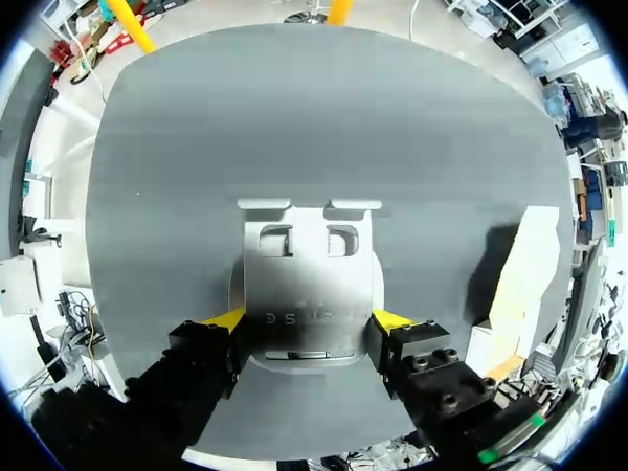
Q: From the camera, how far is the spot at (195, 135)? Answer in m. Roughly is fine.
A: approx. 0.20 meters
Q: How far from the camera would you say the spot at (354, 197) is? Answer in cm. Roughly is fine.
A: approx. 23 centimeters
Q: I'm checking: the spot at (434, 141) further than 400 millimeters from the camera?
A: no
